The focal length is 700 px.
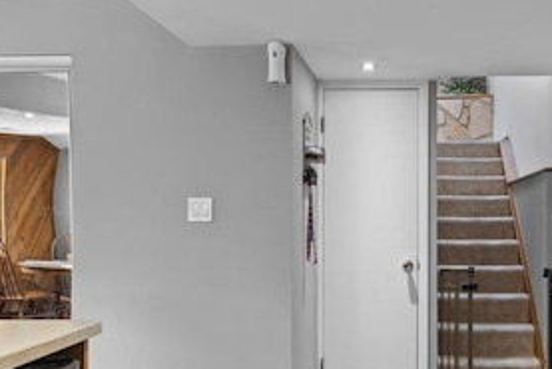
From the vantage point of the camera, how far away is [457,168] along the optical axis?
7177 millimetres

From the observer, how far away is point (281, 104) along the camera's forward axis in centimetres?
382

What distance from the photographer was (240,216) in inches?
150

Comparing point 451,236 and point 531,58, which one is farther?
point 451,236

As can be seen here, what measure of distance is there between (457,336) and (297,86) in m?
2.23

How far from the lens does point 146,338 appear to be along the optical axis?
387 cm

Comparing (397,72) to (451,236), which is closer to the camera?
(397,72)

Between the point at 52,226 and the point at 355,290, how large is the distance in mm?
1907

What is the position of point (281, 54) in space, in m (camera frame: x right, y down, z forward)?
(0.04, -0.67, 3.73)

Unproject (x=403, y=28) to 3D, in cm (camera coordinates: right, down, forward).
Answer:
(62, -75, 339)

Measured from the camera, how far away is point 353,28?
11.3 feet

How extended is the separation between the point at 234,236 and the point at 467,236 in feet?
10.3

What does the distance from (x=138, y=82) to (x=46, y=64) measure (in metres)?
0.51

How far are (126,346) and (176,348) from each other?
0.27m

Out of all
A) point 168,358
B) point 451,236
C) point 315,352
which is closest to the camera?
point 168,358

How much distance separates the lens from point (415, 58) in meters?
4.04

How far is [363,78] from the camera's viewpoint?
15.4 ft

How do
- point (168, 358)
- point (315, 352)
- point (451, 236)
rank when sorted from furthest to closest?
point (451, 236)
point (315, 352)
point (168, 358)

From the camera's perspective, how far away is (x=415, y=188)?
15.3ft

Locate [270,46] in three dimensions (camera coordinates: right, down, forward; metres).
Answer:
(-0.02, -0.71, 3.72)

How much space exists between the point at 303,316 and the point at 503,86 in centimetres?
409

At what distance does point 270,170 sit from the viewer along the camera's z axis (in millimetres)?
3795

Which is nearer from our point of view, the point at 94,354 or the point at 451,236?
the point at 94,354
